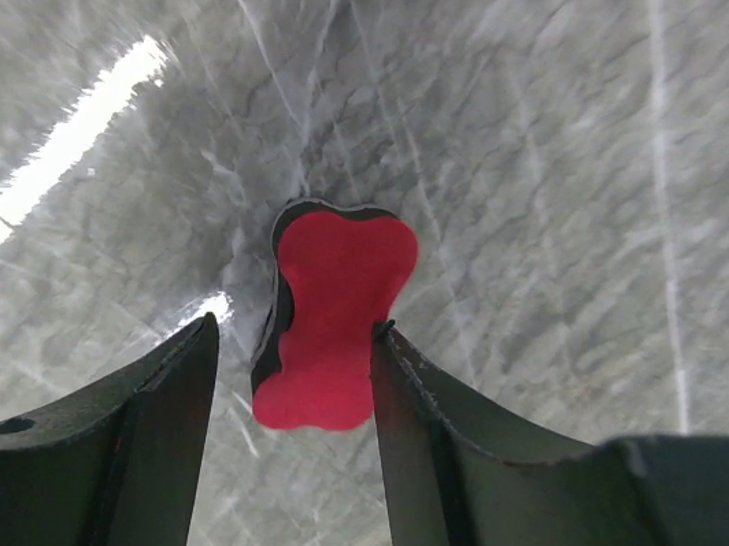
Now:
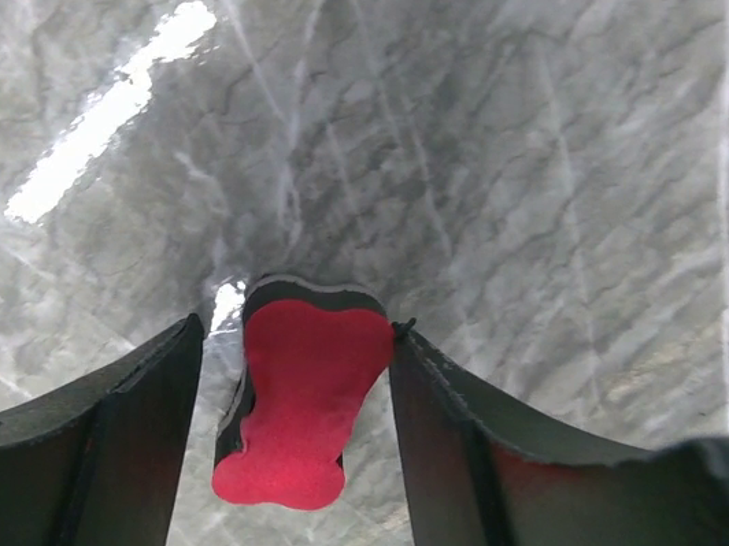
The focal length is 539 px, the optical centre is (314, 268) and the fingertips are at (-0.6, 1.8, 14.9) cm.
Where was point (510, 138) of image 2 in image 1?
[487, 135]
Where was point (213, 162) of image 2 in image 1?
[234, 159]
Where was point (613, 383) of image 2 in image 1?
[581, 351]
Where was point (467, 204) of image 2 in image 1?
[453, 193]
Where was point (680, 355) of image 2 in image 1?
[635, 323]
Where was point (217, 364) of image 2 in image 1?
[233, 348]
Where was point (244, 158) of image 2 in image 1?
[262, 155]
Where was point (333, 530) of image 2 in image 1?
[338, 509]
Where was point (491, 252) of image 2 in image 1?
[474, 235]
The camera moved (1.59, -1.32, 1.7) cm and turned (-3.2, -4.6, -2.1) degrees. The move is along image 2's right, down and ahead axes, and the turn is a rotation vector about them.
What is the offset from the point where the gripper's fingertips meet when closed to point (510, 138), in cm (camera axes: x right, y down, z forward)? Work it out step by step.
In image 1: (487, 135)
Lens distortion: small
Without the rotation = (487, 135) rotated by (3.2, 4.6, 2.1) degrees = (545, 106)
Disparity in x = 545 - 510 = 35 px
Pixels from centre = 545 - 314 = 231 px
Depth = (focal length * move right - pixels from centre * move ahead) / disparity = (539 * 1.59 - 231 * 1.7) / 35 = (857.01 - 392.7) / 35 = 464.31 / 35 = 13.3 cm
Right of the camera = (x - centre x) * depth / focal length = (510 - 314) * 13.3 / 539 = 4.8 cm
Down from the camera = (y - centre y) * depth / focal length = (138 - 268) * 13.3 / 539 = -3.2 cm
From the fingertips = (right, down, depth) - fingertips = (4.8, -3.2, 13.3) - (-0.6, 1.8, 14.9) = (5.4, -5.0, -1.6) cm
Is that point where the fingertips would close? no
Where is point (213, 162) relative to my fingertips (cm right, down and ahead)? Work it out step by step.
In image 1: (234, 159)
Lens distortion: small
Without the rotation = (234, 159) rotated by (3.2, 4.6, 2.1) degrees = (282, 126)
Disparity in x = 282 - 213 = 69 px
Pixels from centre = 282 - 314 = -32 px
Depth = (focal length * move right - pixels from centre * move ahead) / disparity = (539 * 1.59 - (-32) * 1.7) / 69 = (857.01 - (-54.4)) / 69 = 911.41 / 69 = 13.2 cm
Right of the camera = (x - centre x) * depth / focal length = (213 - 314) * 13.2 / 539 = -2.5 cm
Down from the camera = (y - centre y) * depth / focal length = (162 - 268) * 13.2 / 539 = -2.6 cm
From the fingertips = (right, down, depth) - fingertips = (-2.5, -2.6, 13.2) - (-0.6, 1.8, 14.9) = (-1.9, -4.4, -1.7) cm
Is that point where the fingertips would close? no
